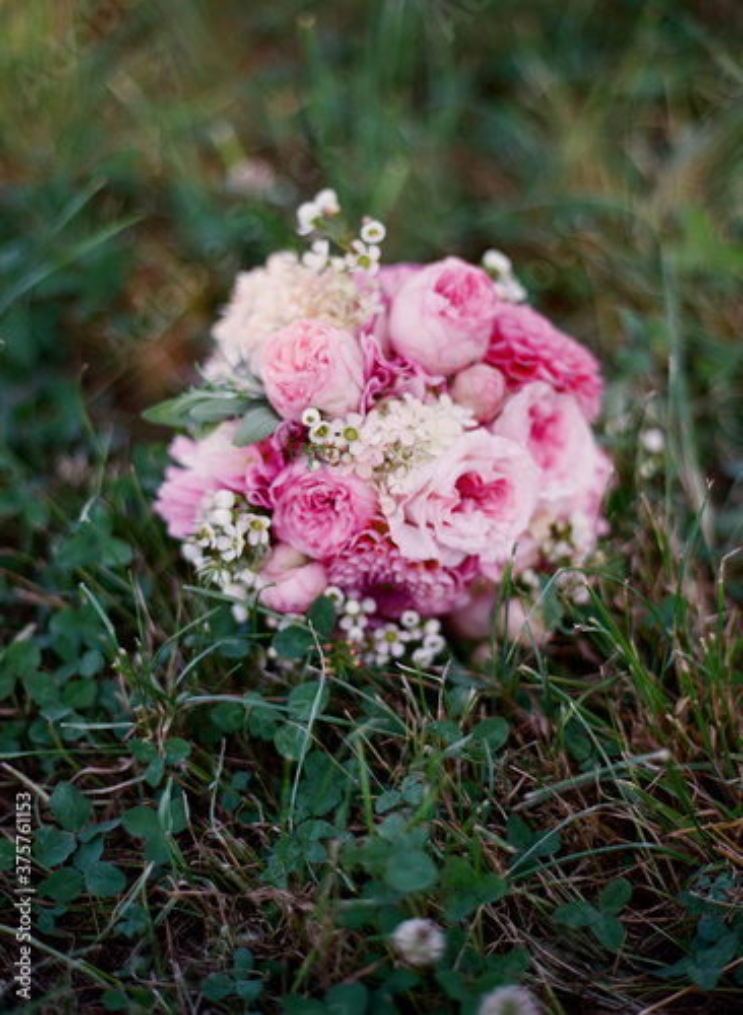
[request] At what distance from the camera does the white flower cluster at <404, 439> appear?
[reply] About 0.654 meters.
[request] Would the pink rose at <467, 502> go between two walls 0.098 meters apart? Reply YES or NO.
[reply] YES.
